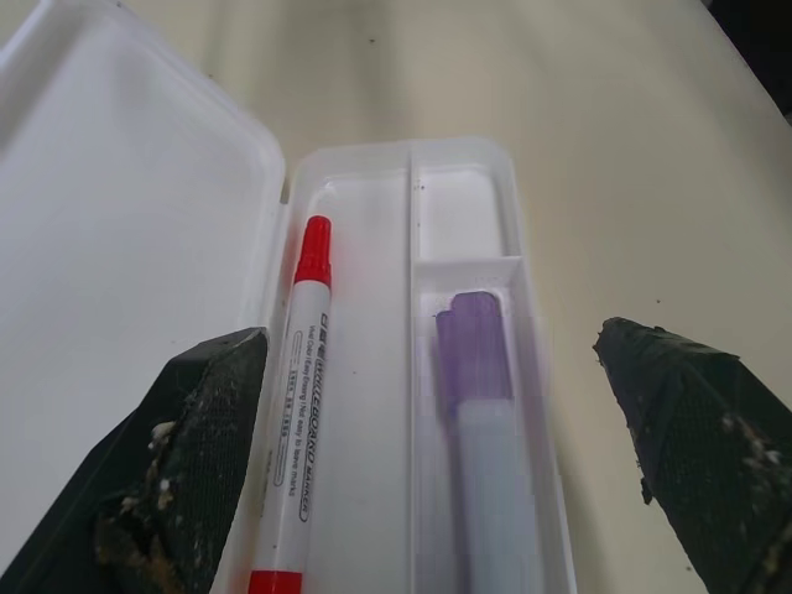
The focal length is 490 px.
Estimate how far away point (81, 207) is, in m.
0.129
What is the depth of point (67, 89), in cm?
13.4
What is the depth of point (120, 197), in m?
0.139
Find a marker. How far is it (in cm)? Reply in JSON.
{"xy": [281, 547], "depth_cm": 13.1}
